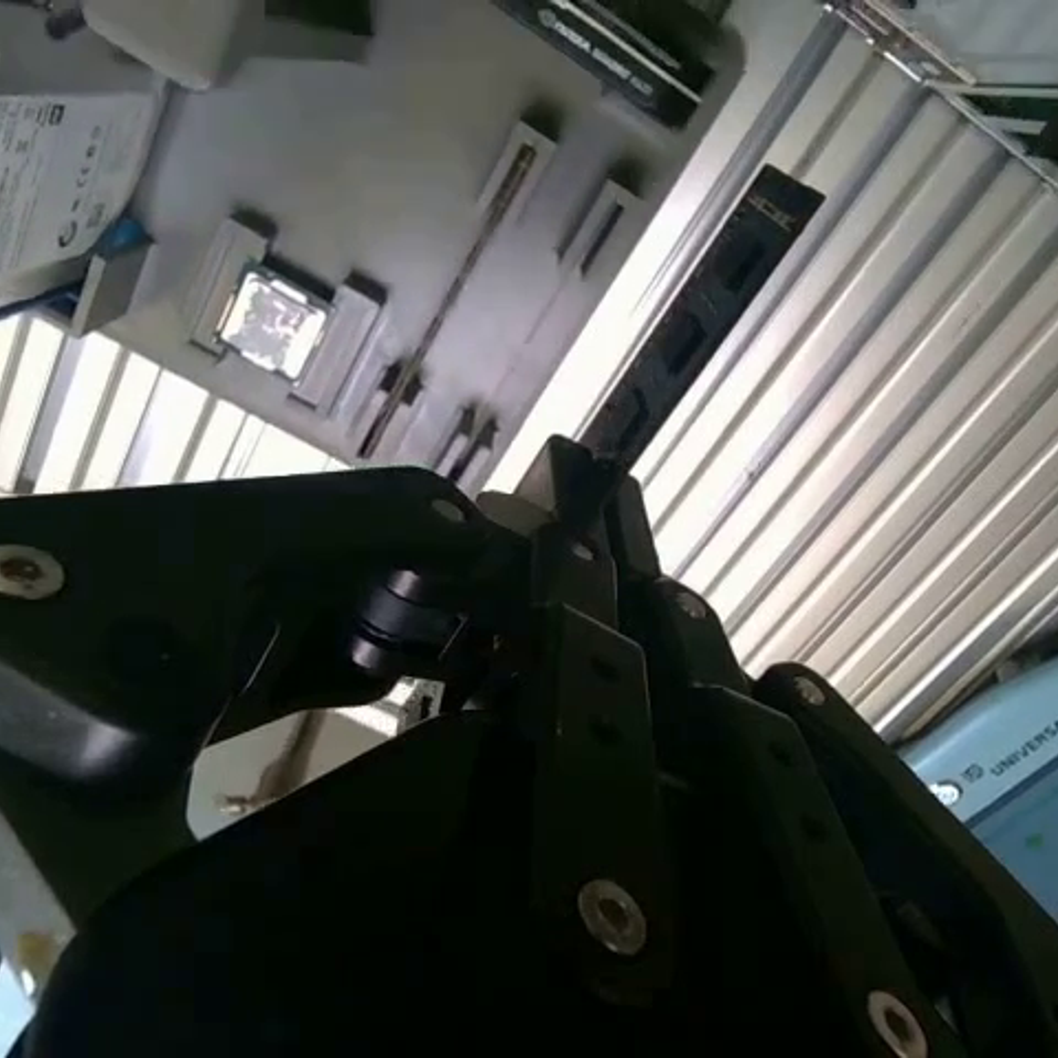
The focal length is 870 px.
To tow the ram @ x=713, y=298 further from the centre of the photo, which side of it should the rope be tied to, left or right? Answer in JSON. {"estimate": "right"}
Which way should the ram @ x=713, y=298 slide to get farther from the centre of the photo, left or right? Answer in JSON. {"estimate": "right"}
If the image were rotated by four quarter turns, would the grey holder @ x=340, y=344 sit on the right or left? Answer in JSON. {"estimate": "left"}
Suppose a toy car drives from the grey holder @ x=340, y=344 straight to the photo's right side. Does it have to cross the middle of the photo? Answer in JSON. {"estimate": "yes"}
